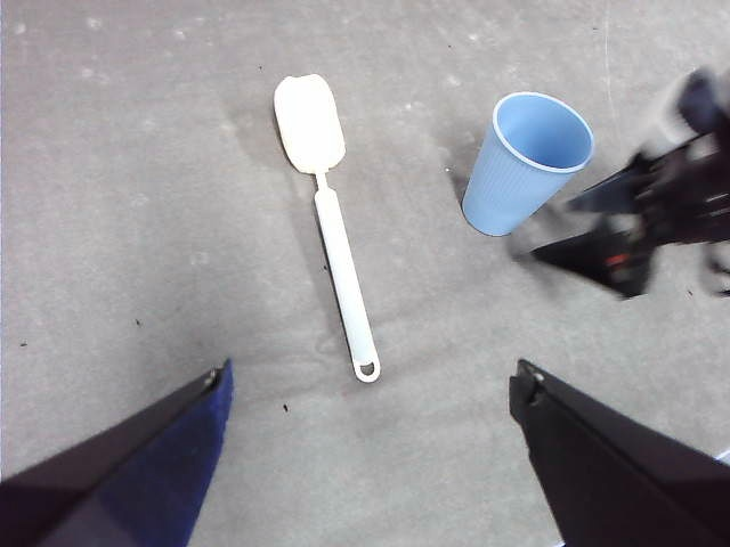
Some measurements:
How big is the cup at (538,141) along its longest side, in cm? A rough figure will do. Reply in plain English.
My estimate is 12 cm.

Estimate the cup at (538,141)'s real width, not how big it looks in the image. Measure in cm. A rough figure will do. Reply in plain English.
roughly 7 cm

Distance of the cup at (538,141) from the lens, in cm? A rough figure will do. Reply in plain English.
Its depth is about 43 cm.

